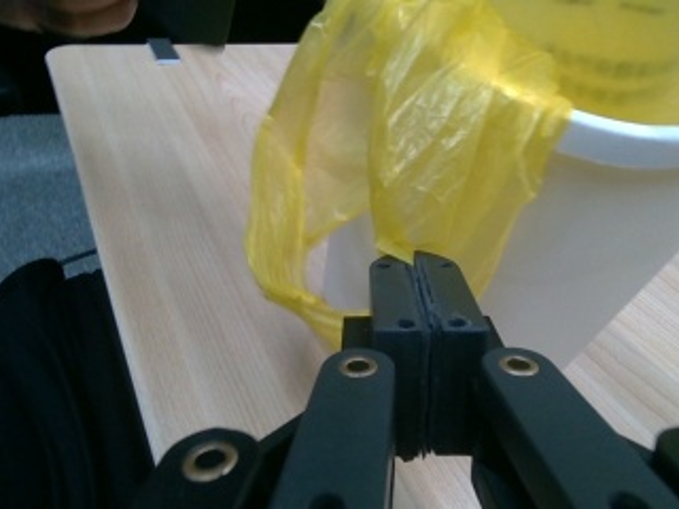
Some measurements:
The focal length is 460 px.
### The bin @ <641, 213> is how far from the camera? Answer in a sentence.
Measured from the camera, the bin @ <641, 213> is 12.7 cm away.

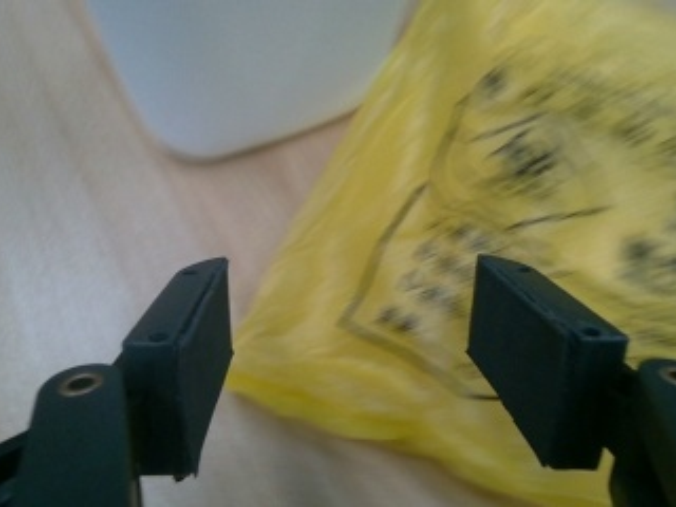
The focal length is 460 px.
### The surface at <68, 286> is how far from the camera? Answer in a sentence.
Measured from the camera, the surface at <68, 286> is 14.1 cm away.

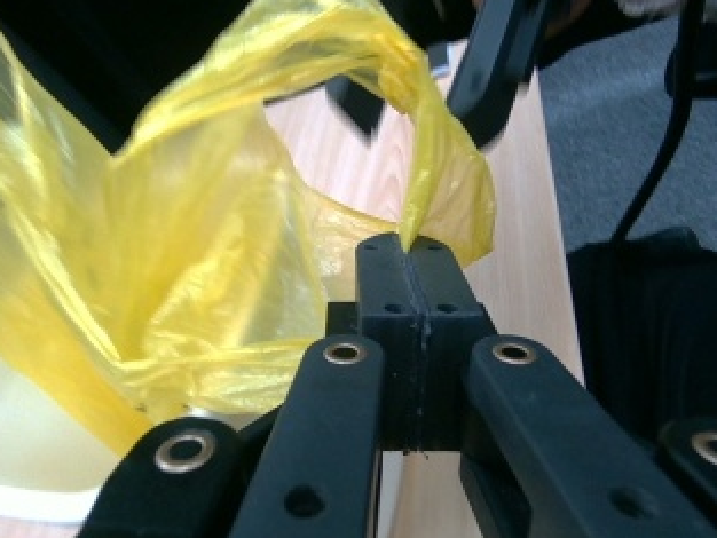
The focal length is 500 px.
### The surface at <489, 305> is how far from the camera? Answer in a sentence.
Measured from the camera, the surface at <489, 305> is 28.7 cm away.

